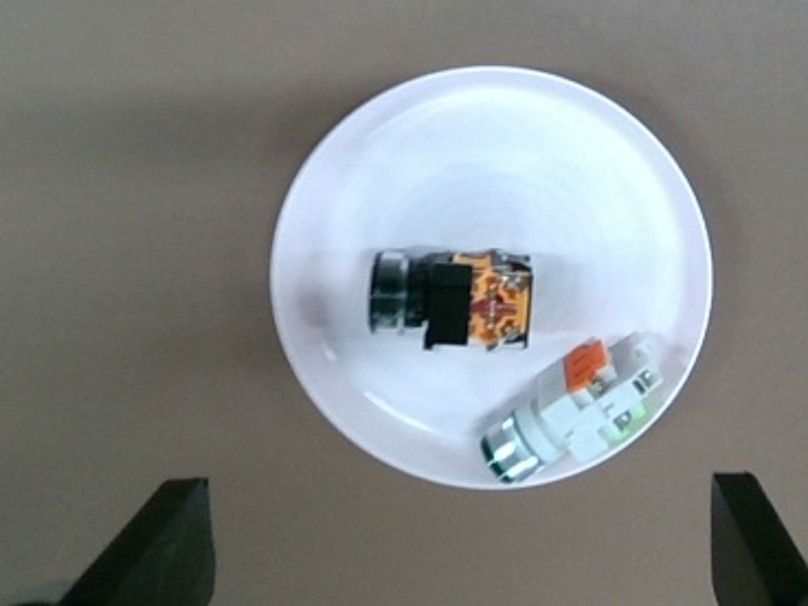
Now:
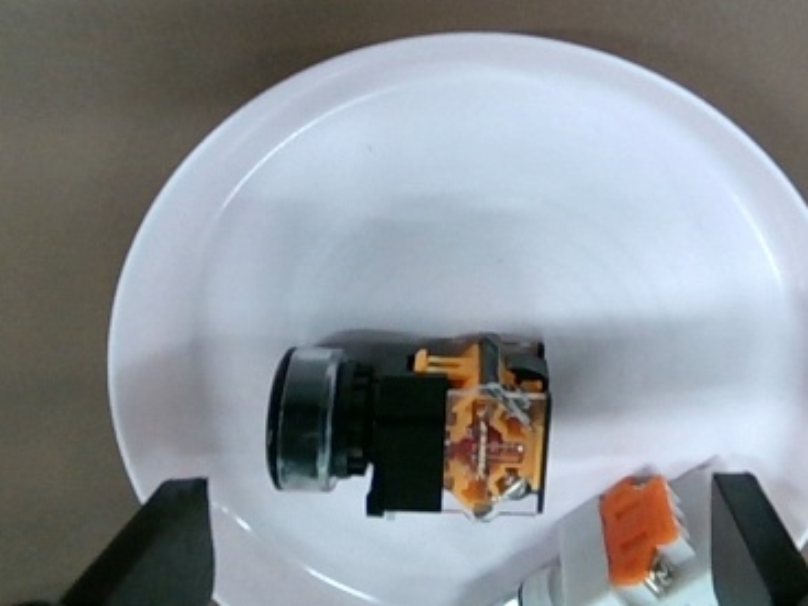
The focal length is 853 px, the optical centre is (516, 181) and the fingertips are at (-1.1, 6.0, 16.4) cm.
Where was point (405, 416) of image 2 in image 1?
[447, 285]
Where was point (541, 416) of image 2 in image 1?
[526, 287]
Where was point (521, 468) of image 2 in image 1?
[515, 320]
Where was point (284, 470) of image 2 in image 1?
[377, 320]
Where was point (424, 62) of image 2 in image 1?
[458, 84]
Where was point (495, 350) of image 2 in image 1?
[500, 254]
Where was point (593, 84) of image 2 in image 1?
[561, 98]
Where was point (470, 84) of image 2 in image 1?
[487, 96]
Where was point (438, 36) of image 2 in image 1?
[468, 68]
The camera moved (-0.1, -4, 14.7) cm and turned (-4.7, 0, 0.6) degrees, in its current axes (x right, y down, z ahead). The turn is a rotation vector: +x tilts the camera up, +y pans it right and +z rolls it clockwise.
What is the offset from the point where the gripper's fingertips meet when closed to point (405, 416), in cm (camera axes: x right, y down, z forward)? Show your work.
Same point in image 1: (447, 285)
Lens distortion: small
With the camera's turn undone = (447, 285) rotated by (4.7, 0, -0.6) degrees = (448, 215)
Parallax in y = 215 - 416 = -201 px
Pixels from centre = 215 - 181 = 34 px
Depth = (focal length * move down - pixels from centre * move ahead) / parallax = (853 * (-4) - 34 * 14.7) / (-201) = (-3412 - 499.8) / (-201) = -3911.8 / (-201) = 19.5 cm
Right of the camera = (x - centre x) * depth / focal length = (405 - 516) * 19.5 / 853 = -2.5 cm
Down from the camera = (y - centre y) * depth / focal length = (416 - 181) * 19.5 / 853 = 5.4 cm
From the fingertips = (right, down, depth) - fingertips = (-2.5, 5.4, 19.5) - (-1.1, 6.0, 16.4) = (-1.4, -0.6, 3.1) cm
Would the fingertips close on that exact spot? no
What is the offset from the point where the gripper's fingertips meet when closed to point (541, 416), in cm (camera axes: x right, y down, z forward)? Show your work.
Same point in image 1: (526, 287)
Lens distortion: small
With the camera's turn undone = (526, 287) rotated by (4.7, 0, -0.6) degrees = (527, 216)
Parallax in y = 216 - 416 = -200 px
Pixels from centre = 216 - 181 = 35 px
Depth = (focal length * move down - pixels from centre * move ahead) / parallax = (853 * (-4) - 35 * 14.7) / (-200) = (-3412 - 514.5) / (-200) = -3926.5 / (-200) = 19.6 cm
Right of the camera = (x - centre x) * depth / focal length = (541 - 516) * 19.6 / 853 = 0.6 cm
Down from the camera = (y - centre y) * depth / focal length = (416 - 181) * 19.6 / 853 = 5.4 cm
From the fingertips = (right, down, depth) - fingertips = (0.6, 5.4, 19.6) - (-1.1, 6.0, 16.4) = (1.7, -0.6, 3.2) cm
Would the fingertips close on that exact spot? no
